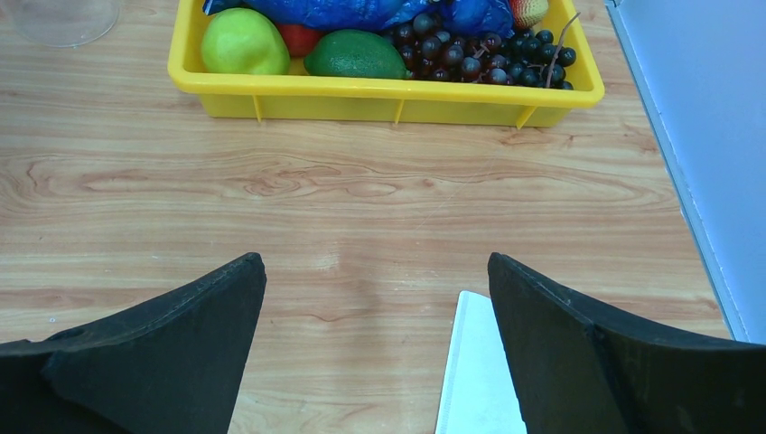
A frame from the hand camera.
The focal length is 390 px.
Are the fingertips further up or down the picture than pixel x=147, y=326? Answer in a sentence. The fingertips are further up in the picture.
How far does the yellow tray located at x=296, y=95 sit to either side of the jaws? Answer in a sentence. The off-center distance of the yellow tray from the gripper centerline is 63 mm to the left.
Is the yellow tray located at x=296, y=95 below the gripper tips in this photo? No.
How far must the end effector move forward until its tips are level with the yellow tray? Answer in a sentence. Looking down the gripper's axis, the fingertips are behind the yellow tray by 199 mm.
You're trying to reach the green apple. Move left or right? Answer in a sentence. With the gripper as reference, the green apple sits to the left.
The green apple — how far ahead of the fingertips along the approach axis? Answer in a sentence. The approach-axis offset between the TCP and the green apple is 214 mm.
